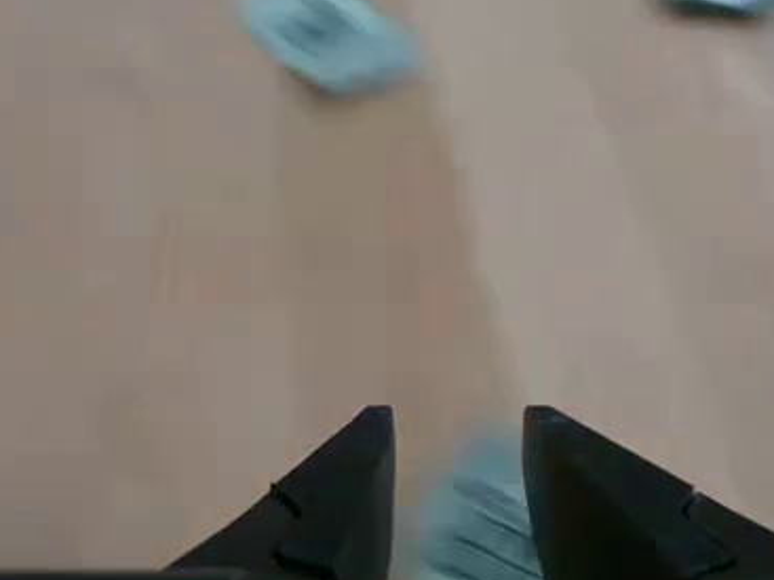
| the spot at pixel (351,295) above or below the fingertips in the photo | Above. |
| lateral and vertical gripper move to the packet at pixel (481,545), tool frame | Right 0.7 centimetres and down 3.1 centimetres. |
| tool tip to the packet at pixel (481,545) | 3.4 centimetres. |
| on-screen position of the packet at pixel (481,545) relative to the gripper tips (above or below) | Below. |
